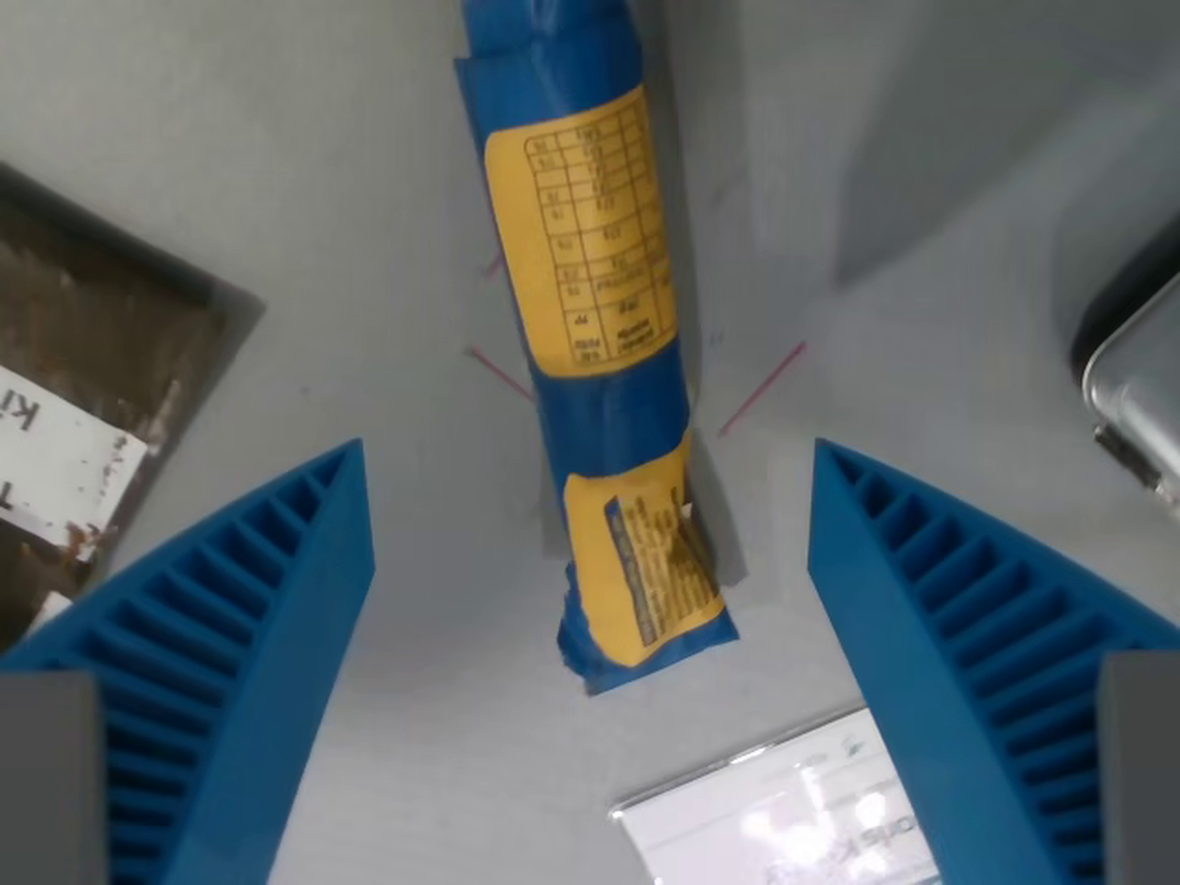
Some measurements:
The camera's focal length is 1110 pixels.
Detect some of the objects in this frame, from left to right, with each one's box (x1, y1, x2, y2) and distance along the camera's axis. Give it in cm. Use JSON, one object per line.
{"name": "brown plastic packet", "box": [0, 164, 262, 651], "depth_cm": 24.7}
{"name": "blue wrapped tube", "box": [457, 0, 738, 693], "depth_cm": 20.1}

